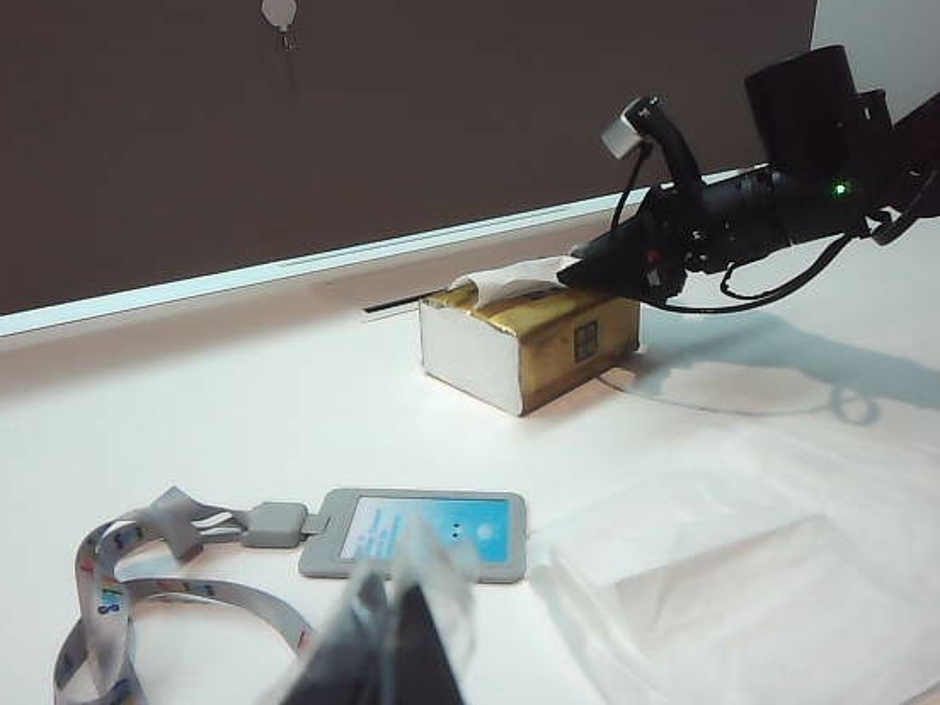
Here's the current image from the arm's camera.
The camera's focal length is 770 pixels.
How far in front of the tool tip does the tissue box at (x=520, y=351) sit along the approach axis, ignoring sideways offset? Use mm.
Roughly 348 mm
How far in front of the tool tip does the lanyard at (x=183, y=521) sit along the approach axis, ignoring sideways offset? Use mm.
Roughly 210 mm
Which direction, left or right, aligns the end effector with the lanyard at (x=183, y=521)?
Left
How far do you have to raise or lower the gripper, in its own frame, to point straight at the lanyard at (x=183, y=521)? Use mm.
Down by 197 mm
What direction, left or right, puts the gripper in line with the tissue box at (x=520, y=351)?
Right
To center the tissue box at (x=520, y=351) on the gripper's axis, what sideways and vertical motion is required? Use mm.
Right by 41 mm; down by 188 mm
